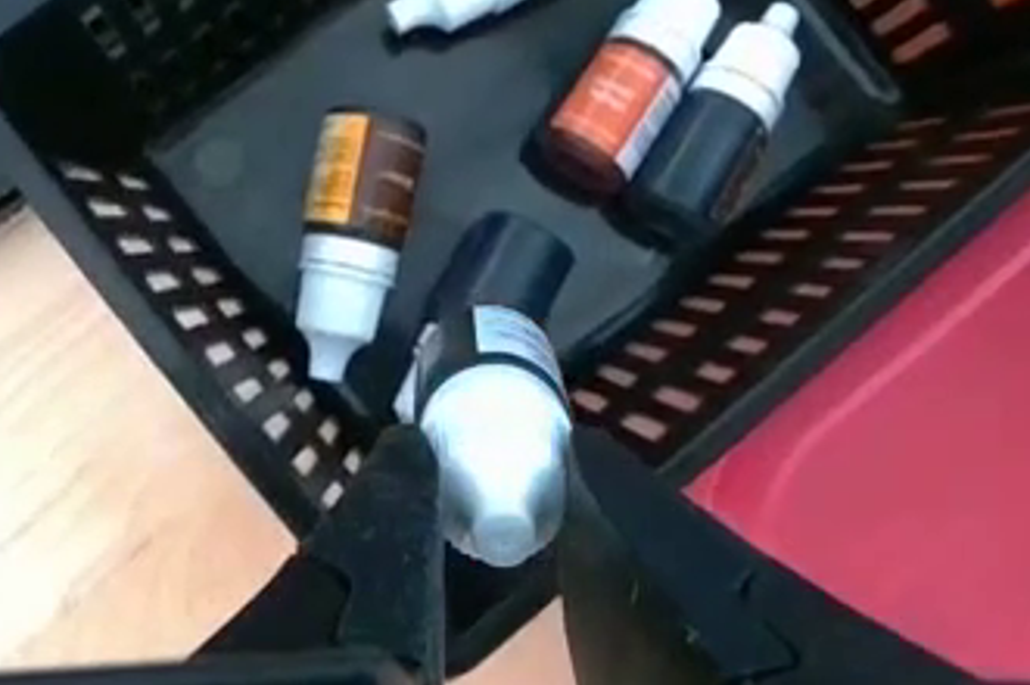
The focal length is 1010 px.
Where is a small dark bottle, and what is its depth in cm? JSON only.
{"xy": [683, 200], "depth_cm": 18.0}
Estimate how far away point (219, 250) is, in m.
0.18
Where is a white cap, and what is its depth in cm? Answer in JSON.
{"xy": [757, 60], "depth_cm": 18.5}
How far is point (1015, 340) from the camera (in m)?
0.20
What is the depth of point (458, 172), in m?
0.19
